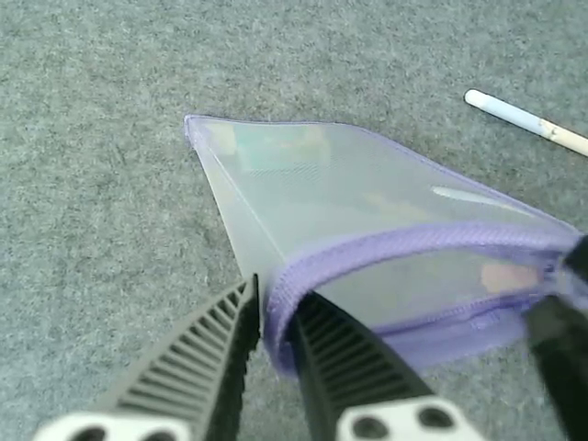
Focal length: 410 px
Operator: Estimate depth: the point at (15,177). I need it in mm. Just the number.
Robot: 272
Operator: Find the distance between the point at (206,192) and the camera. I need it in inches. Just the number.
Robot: 11.5
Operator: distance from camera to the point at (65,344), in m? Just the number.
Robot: 0.258
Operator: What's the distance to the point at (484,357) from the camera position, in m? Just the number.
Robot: 0.301
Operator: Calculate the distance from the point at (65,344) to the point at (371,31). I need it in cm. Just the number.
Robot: 32.0
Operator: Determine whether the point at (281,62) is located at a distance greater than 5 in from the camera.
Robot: yes
